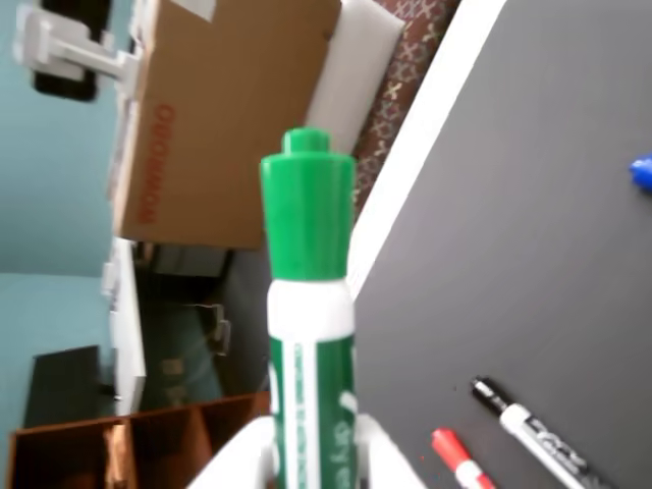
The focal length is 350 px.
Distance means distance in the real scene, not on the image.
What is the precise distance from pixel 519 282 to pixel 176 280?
3077 mm

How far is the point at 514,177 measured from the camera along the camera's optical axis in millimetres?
263

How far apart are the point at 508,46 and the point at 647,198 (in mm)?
157

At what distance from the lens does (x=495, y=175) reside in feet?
0.903

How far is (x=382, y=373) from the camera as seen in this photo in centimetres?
35.3

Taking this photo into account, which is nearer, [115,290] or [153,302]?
[115,290]

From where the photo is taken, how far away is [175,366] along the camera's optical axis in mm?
2419

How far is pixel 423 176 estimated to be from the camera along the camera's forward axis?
335mm

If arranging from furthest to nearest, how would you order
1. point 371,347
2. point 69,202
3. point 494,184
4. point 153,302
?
point 153,302
point 69,202
point 371,347
point 494,184

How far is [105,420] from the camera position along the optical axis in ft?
5.217

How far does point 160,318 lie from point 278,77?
2.649 meters

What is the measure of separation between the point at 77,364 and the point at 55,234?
1033 millimetres

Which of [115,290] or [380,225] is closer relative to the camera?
[380,225]

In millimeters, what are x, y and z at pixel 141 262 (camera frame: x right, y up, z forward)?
(-1293, -91, 2513)

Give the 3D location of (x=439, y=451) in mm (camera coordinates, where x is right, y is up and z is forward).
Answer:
(91, -159, 278)

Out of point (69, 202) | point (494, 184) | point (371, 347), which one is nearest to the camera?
point (494, 184)

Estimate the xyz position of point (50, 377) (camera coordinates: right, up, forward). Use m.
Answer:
(-1.439, -0.674, 1.851)

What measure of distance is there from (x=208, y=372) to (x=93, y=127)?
5.802ft

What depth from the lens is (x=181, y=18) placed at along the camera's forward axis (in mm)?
443

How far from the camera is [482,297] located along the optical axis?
27.4 centimetres

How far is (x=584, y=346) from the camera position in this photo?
216 mm

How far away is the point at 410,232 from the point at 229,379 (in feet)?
7.987

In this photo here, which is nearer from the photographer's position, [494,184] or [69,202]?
[494,184]
